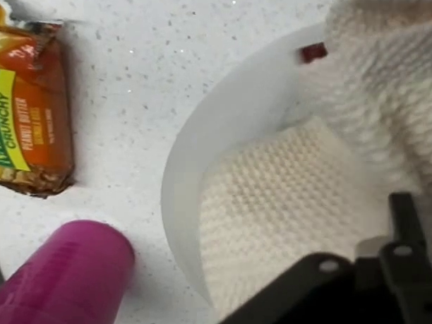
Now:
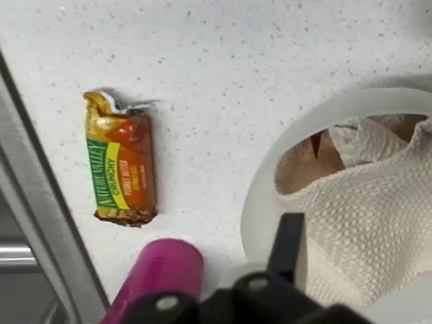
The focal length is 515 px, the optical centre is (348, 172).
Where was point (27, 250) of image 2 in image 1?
out of view
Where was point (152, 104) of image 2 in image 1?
[70, 26]
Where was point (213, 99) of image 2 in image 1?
[154, 28]
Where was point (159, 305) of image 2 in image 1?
on the gripper
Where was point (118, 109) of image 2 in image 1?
[13, 20]
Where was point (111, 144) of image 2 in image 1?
[2, 72]
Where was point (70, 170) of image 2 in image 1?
out of view
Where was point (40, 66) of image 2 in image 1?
out of view
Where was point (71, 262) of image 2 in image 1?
out of view
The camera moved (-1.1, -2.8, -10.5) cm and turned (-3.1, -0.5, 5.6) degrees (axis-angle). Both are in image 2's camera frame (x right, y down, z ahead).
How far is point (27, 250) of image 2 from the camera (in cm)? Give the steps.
Same point in image 1: out of view, so can't triangulate
Depth by eye ≈ 48.0 cm
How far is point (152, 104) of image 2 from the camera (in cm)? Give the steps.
Same point in image 1: (70, 26)
Lens distortion: small
With the camera's turn undone = (70, 26) rotated by (3.1, 0.5, -5.6) degrees = (57, 24)
Parallax in x = 57 - 152 = -95 px
Pixels from centre = 57 - 348 = -291 px
Depth = (focal length * move right - pixels from centre * move ahead) / parallax = (515 * (-1.1) - (-291) * (-10.5)) / (-95) = (-566.5 - 3055.5) / (-95) = -3622 / (-95) = 38.1 cm
